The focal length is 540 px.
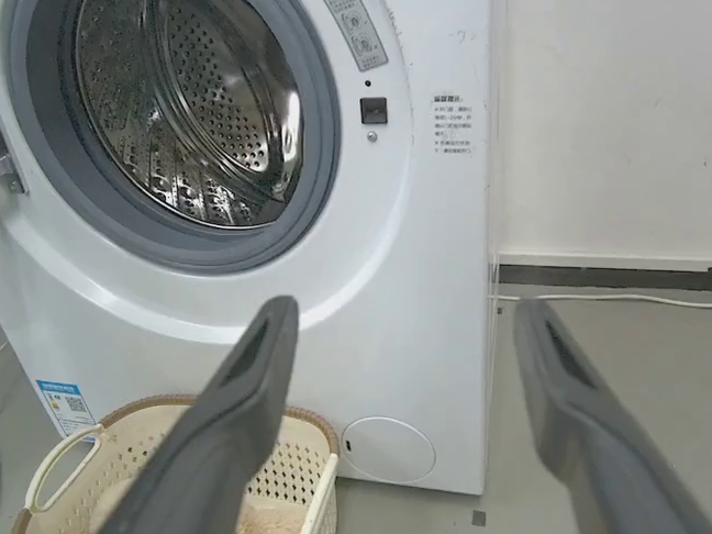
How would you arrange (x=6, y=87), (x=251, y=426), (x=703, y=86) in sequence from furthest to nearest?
(x=703, y=86)
(x=6, y=87)
(x=251, y=426)

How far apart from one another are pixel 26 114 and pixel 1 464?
0.549m

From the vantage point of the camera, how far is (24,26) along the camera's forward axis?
51.1 centimetres

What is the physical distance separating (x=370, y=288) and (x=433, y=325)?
0.071m

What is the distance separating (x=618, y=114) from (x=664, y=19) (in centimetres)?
15.1

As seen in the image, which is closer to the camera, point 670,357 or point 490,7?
point 490,7

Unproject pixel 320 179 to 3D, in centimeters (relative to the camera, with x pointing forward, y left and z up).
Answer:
(50.0, 3.2, 8.0)

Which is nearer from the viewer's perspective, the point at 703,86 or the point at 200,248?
the point at 200,248

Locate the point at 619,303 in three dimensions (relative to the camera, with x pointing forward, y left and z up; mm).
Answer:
(986, -493, -68)

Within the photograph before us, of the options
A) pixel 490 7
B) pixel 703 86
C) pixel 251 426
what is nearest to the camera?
pixel 251 426

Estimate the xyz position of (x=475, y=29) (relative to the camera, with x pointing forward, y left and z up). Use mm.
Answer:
(385, -85, 170)

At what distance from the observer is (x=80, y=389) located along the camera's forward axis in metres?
0.722

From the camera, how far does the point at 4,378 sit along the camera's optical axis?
39.74 inches

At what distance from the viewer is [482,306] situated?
1.626 ft

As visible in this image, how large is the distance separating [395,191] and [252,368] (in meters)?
0.402

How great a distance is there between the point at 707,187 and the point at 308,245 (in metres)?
0.744

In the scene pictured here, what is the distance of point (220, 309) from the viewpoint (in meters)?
0.607

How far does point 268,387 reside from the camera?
0.295ft

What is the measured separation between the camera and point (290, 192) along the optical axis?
54.0cm

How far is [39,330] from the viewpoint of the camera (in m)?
0.684

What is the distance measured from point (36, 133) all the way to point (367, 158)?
0.344m

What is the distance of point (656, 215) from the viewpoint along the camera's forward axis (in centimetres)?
93.5

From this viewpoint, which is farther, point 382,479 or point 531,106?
point 531,106
